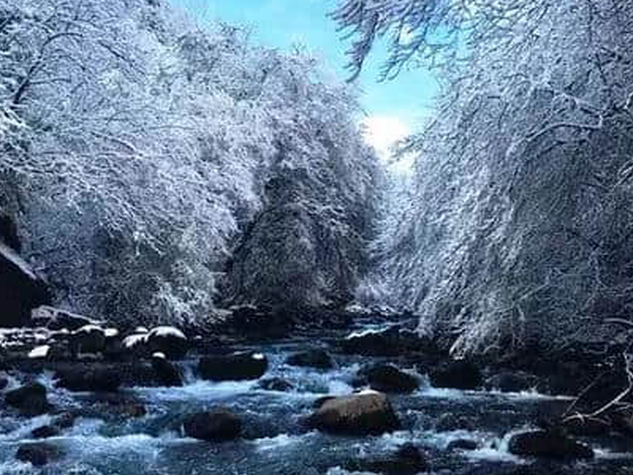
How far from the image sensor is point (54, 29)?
54.8 feet

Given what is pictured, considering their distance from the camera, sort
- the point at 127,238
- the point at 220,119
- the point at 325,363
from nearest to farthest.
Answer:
the point at 325,363
the point at 127,238
the point at 220,119

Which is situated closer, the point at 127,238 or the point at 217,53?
the point at 127,238

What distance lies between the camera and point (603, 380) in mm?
13476

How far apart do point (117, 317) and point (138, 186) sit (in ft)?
10.5

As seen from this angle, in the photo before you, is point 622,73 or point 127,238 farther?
point 127,238

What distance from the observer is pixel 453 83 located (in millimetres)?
12841

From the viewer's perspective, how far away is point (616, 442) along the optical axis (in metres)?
10.3

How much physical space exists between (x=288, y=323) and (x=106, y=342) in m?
8.95

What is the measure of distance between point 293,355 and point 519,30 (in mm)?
8320

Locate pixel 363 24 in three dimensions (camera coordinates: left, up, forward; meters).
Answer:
(-0.37, 1.69, 6.49)

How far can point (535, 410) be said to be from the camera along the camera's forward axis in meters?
12.3

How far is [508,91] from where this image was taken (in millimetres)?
10942

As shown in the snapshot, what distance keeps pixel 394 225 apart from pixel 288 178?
8432mm

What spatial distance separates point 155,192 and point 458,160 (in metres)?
8.17

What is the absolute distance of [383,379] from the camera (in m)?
14.2

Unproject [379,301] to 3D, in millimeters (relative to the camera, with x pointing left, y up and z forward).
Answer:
(-2562, -2597, 33964)

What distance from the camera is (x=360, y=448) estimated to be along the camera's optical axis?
408 inches

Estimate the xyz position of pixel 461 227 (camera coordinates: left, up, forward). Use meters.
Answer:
(-2.56, 0.19, 14.59)

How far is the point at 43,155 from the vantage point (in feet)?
54.8

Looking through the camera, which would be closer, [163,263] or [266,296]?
[163,263]

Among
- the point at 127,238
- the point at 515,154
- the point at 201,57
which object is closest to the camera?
the point at 515,154

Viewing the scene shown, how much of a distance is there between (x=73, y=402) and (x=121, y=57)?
8.22 m
